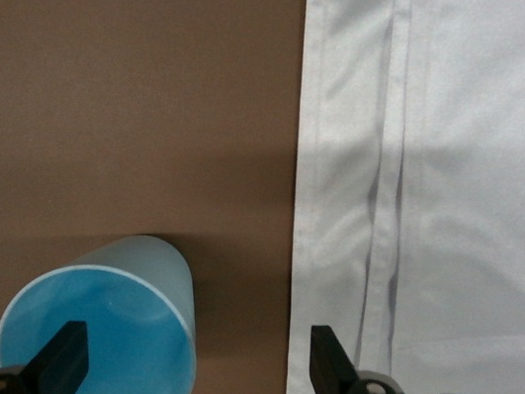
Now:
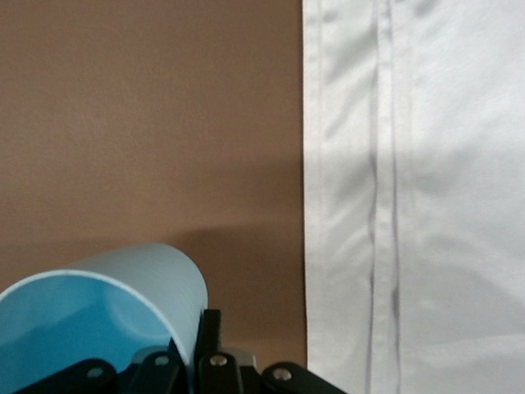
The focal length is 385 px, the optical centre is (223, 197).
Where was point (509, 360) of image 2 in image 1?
[513, 363]
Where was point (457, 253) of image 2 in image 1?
[466, 241]
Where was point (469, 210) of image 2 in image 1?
[484, 192]
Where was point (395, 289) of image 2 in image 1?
[393, 277]
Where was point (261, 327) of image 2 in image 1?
[239, 310]
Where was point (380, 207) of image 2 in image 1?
[383, 182]
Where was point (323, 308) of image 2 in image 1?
[311, 293]
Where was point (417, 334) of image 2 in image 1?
[414, 328]
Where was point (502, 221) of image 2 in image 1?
[521, 207]
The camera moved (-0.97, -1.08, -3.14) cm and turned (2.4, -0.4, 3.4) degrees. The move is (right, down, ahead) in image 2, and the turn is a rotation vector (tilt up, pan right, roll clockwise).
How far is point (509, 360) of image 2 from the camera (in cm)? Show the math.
Match in image 1: (513, 363)
Lens distortion: small
Corrected for the turn = (513, 363) rotated by (-2.4, 0.4, -3.4) degrees = (533, 365)
Disparity in x = 533 - 509 = 24 px
Pixels from centre = 533 - 223 = 310 px
Depth = (focal length * move right - pixels from centre * move ahead) / disparity = (385 * (-0.97) - 310 * (-3.14)) / 24 = (-373.45 - (-973.4)) / 24 = 599.95 / 24 = 25.0 cm
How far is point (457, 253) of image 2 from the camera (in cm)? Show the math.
Match in image 1: (466, 241)
Lens distortion: small
Corrected for the turn = (466, 241) rotated by (-2.4, 0.4, -3.4) degrees = (474, 243)
Disparity in x = 474 - 457 = 17 px
Pixels from centre = 474 - 223 = 251 px
Depth = (focal length * move right - pixels from centre * move ahead) / disparity = (385 * (-0.97) - 251 * (-3.14)) / 17 = (-373.45 - (-788.14)) / 17 = 414.69 / 17 = 24.4 cm
